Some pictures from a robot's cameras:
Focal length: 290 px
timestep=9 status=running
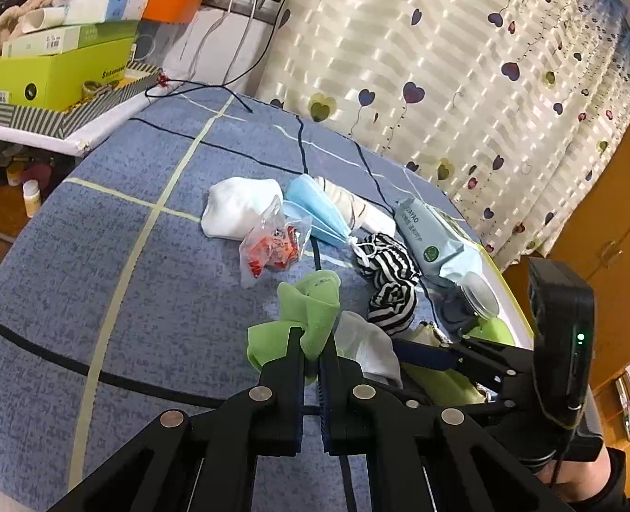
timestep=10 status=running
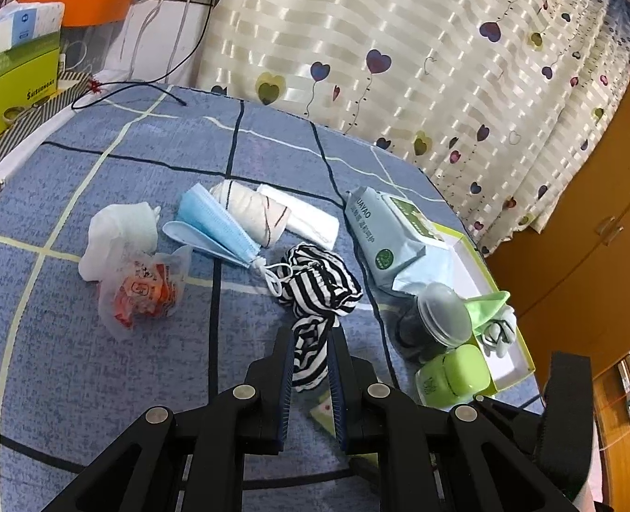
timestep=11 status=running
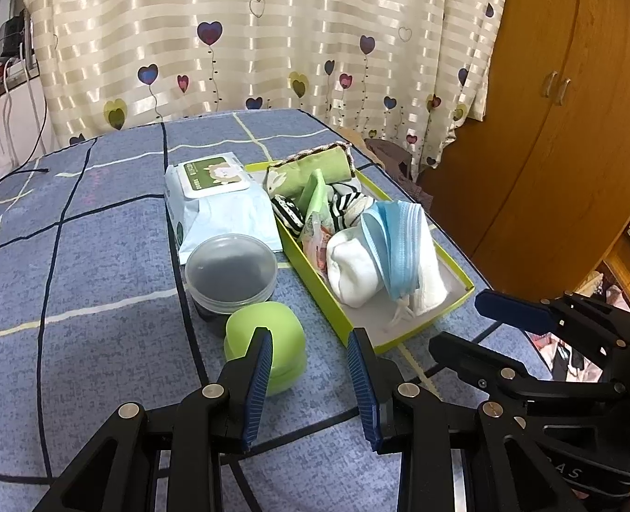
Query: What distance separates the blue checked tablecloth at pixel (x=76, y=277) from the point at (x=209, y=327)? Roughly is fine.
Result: 170 mm
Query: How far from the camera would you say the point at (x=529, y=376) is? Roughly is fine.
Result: 90 mm
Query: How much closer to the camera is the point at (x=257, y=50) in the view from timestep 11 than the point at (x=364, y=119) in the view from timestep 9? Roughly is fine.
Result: 132 mm
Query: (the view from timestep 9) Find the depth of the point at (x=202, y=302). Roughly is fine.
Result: 195 mm
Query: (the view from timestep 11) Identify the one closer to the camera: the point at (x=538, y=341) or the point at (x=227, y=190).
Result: the point at (x=227, y=190)
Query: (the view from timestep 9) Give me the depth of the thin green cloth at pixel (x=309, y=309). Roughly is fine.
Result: 110 mm
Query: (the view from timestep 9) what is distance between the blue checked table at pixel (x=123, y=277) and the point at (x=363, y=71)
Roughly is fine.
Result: 676 mm
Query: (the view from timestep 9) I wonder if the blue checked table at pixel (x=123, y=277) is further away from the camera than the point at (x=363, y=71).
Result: no
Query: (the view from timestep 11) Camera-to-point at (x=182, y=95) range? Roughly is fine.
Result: 554 mm
